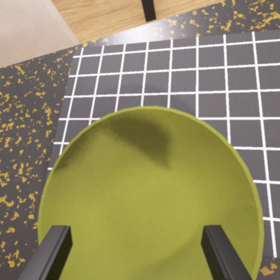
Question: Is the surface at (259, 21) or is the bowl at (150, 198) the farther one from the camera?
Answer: the surface at (259, 21)

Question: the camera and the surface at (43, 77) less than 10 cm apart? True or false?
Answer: false

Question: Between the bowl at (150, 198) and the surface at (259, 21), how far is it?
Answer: 23.1 cm

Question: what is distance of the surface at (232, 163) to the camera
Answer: 14.2 cm

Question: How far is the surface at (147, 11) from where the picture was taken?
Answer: 135.2 cm

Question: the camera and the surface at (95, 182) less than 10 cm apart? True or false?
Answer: false

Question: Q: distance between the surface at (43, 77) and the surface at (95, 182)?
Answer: 17.0 cm

